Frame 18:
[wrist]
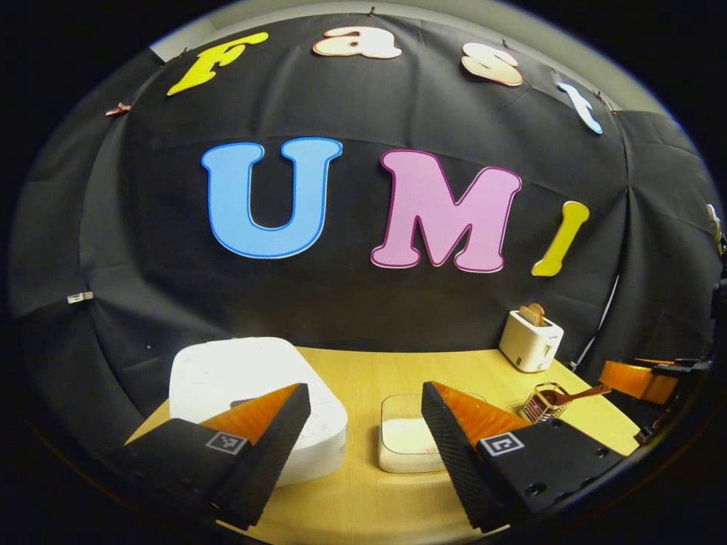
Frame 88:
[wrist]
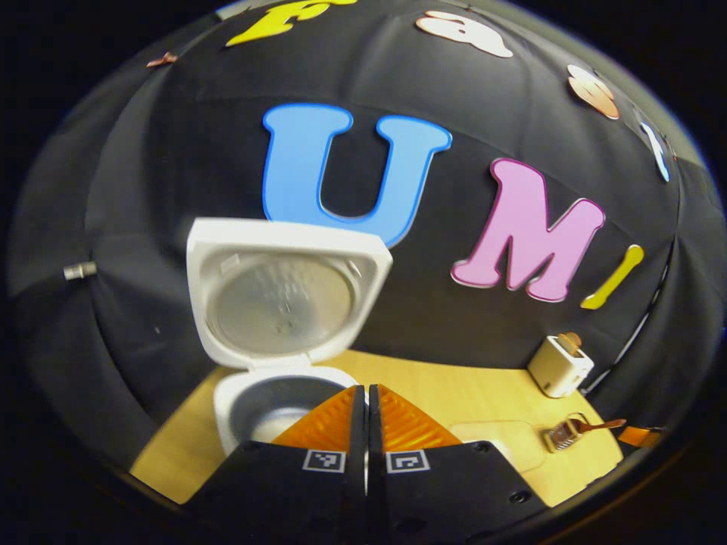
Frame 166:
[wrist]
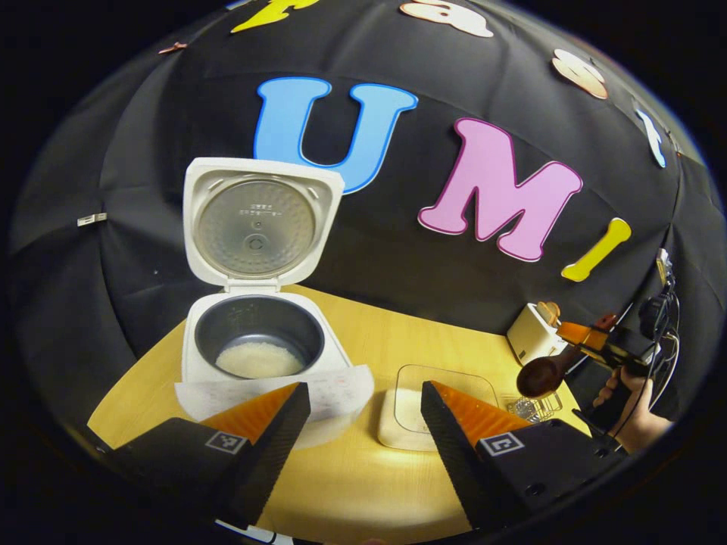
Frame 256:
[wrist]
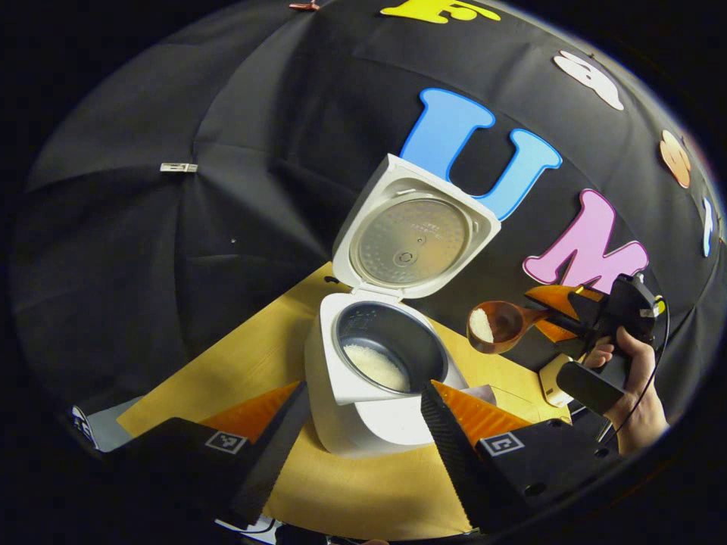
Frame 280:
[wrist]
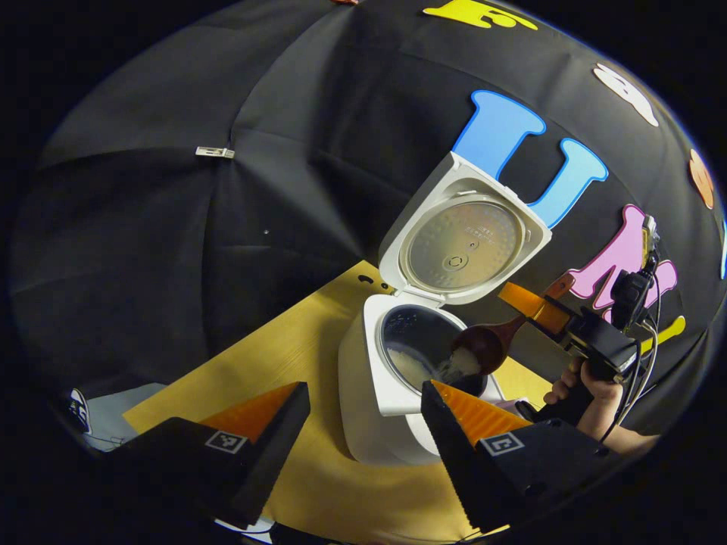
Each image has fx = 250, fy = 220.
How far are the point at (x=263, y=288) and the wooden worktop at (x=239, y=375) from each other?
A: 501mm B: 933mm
A
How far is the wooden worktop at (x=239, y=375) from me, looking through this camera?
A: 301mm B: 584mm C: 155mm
A
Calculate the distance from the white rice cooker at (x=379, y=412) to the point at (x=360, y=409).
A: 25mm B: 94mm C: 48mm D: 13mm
C
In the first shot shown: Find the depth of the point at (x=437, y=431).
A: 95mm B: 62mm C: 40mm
A
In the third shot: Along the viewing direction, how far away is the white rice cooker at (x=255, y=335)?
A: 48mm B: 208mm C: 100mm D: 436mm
D
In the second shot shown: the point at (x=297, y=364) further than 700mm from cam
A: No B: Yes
A
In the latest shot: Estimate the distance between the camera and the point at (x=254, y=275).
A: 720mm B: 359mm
A
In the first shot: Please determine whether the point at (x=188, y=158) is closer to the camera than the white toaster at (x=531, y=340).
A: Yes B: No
A
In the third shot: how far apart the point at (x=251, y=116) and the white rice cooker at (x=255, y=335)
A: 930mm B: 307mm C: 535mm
C
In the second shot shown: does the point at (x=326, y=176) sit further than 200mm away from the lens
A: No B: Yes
B
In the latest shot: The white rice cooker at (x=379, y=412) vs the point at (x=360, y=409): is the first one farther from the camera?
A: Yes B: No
B
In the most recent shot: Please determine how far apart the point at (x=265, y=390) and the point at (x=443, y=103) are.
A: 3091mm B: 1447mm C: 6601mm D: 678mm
D
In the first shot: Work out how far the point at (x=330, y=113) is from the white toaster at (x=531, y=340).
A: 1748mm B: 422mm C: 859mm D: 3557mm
C
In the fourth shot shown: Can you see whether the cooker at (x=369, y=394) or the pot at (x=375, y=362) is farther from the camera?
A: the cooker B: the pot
B
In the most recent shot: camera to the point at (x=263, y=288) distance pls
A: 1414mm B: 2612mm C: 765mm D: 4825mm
C
